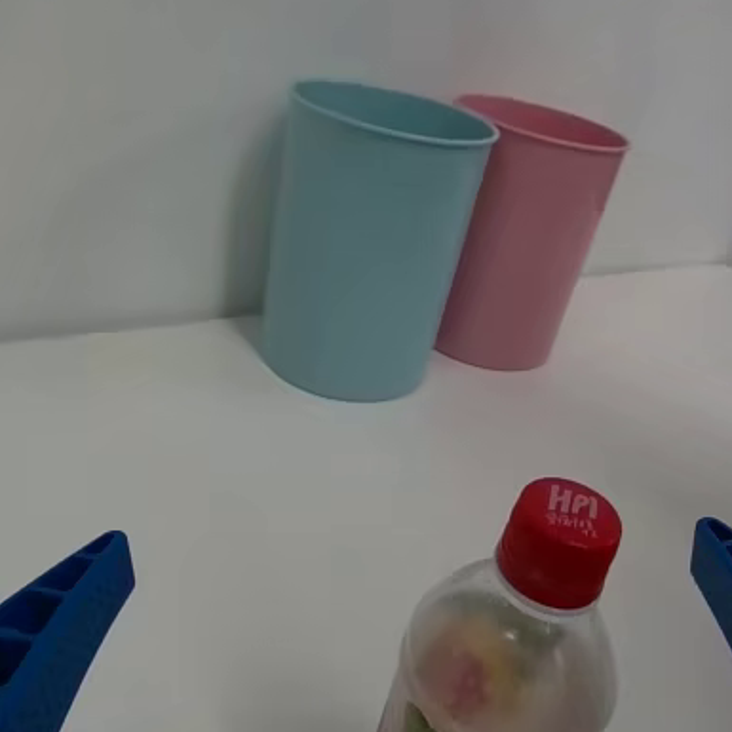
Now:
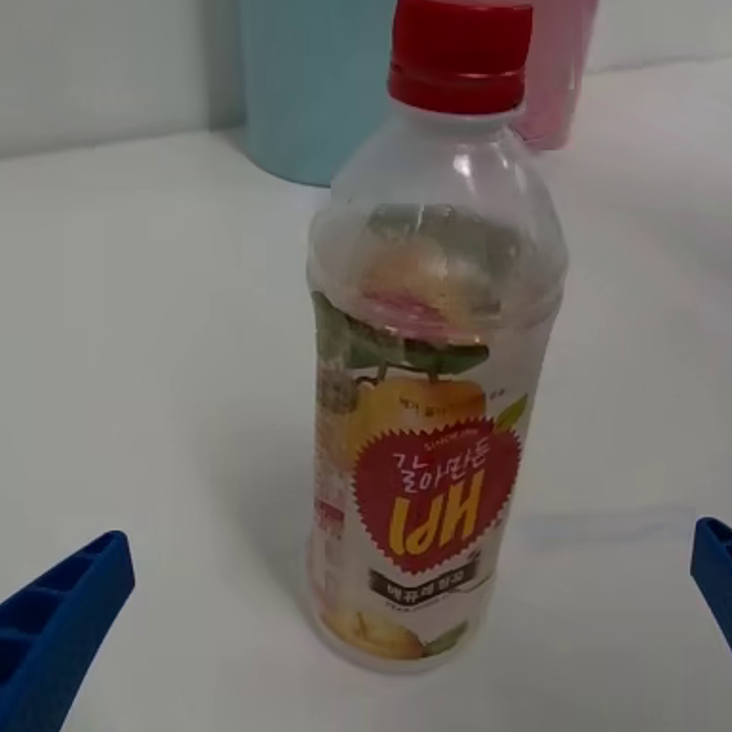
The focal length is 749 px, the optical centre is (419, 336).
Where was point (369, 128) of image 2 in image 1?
[382, 354]
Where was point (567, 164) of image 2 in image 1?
[550, 386]
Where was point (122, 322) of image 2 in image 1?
[148, 554]
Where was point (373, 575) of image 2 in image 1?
out of view
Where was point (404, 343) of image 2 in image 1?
out of view
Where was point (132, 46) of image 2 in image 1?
[166, 245]
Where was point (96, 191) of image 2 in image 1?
[118, 387]
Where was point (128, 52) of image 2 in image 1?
[161, 250]
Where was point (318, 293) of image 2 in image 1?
[415, 708]
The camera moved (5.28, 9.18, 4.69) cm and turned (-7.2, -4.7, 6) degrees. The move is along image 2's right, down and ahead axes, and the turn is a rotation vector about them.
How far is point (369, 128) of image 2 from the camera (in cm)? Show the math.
Match in image 1: (382, 354)
Lens distortion: small
Without the rotation = (382, 354) rotated by (7.2, 4.7, -6) degrees = (441, 260)
Shift in y = 260 - 128 = 132 px
Pixels from centre = 260 - 336 = -76 px
Depth = (focal length · move down - pixels from centre · move ahead) / shift = (749 · 9.18 - (-76) · 4.69) / 132 = (6875.82 - (-356.44)) / 132 = 7232.26 / 132 = 54.8 cm
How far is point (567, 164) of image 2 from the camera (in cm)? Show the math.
Match in image 1: (550, 386)
Lens distortion: small
Without the rotation = (550, 386) rotated by (7.2, 4.7, -6) degrees = (614, 274)
Shift in y = 274 - 164 = 110 px
Pixels from centre = 274 - 336 = -62 px
Depth = (focal length · move down - pixels from centre · move ahead) / shift = (749 · 9.18 - (-62) · 4.69) / 110 = (6875.82 - (-290.78)) / 110 = 7166.6 / 110 = 65.2 cm
